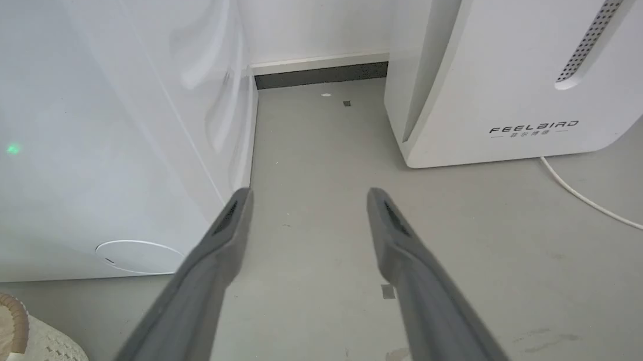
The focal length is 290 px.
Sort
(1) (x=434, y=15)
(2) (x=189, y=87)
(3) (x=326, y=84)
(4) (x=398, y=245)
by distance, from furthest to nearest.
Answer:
(3) (x=326, y=84)
(1) (x=434, y=15)
(2) (x=189, y=87)
(4) (x=398, y=245)

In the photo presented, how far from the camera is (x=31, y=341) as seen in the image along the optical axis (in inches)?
10.07

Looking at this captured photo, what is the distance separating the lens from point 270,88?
2.529 feet

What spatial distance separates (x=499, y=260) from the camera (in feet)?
1.439

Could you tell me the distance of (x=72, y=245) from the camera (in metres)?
0.324

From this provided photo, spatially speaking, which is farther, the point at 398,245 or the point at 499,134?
the point at 499,134

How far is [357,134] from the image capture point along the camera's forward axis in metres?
0.629

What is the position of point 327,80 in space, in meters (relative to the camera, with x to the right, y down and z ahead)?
(0.016, -0.264, 0.759)

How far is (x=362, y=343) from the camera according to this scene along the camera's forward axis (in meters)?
0.377

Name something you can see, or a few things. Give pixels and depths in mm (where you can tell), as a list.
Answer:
- white cable (592, 204)
- white FEELBIRD appliance (516, 60): 364 mm

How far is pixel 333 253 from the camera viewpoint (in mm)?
459

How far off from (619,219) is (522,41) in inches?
13.70

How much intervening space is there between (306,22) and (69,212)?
582 millimetres

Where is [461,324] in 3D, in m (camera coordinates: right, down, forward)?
(0.032, 0.033, 0.066)

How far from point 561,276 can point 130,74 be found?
568mm

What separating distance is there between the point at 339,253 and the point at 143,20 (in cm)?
38.2

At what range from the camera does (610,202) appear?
48.3 cm

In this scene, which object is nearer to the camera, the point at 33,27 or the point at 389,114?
the point at 33,27
